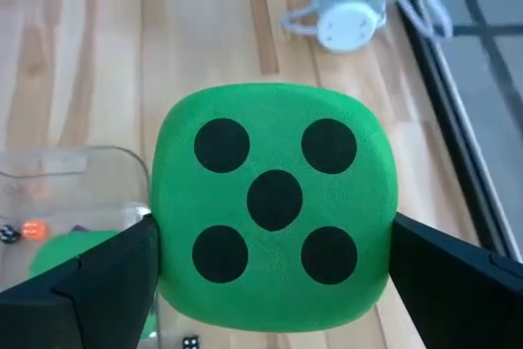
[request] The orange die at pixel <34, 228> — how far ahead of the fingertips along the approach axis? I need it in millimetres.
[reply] Roughly 176 mm.
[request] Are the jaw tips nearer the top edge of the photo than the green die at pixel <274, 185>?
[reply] No.
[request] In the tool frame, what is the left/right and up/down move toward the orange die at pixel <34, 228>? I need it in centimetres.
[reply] Left 21.6 cm; down 9.6 cm.
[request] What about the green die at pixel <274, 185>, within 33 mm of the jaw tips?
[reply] Yes.
